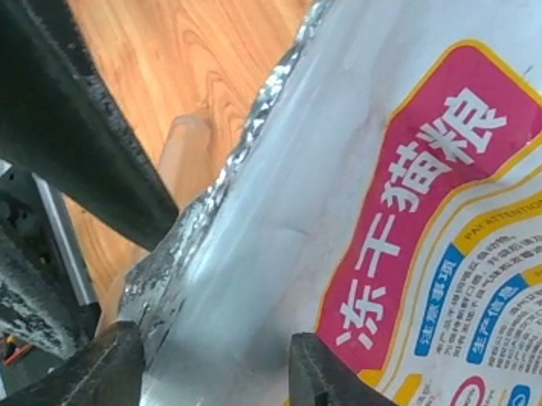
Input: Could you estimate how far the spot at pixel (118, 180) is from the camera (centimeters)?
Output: 14.9
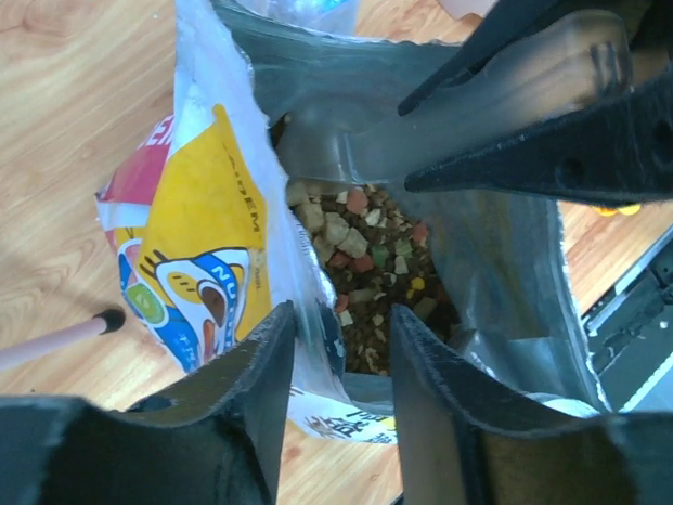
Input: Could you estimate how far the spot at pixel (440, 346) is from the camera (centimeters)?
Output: 10.7
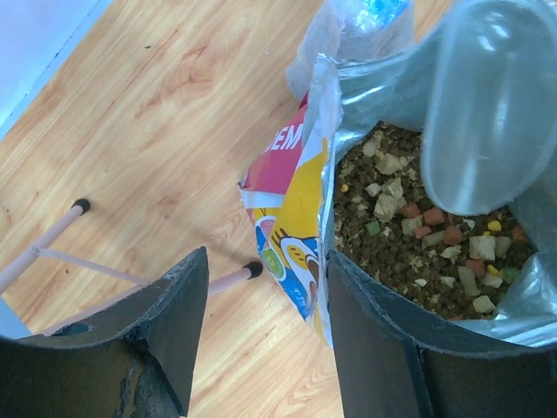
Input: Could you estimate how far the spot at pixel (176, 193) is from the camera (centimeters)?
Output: 48.8
